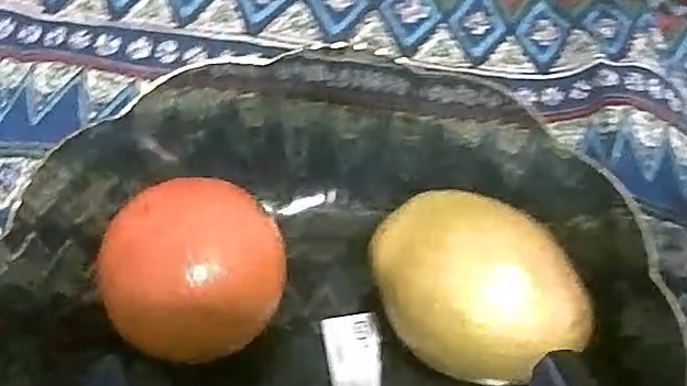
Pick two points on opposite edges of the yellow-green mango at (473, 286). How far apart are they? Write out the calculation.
Actual size: about 6.5 cm
Edge pixels: (392, 331), (557, 241)
Apparent size = sqrt((557 - 392)^2 + (331 - 241)^2) = 188 px
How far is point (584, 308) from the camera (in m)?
0.215
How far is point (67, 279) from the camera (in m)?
0.238
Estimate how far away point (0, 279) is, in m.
0.217
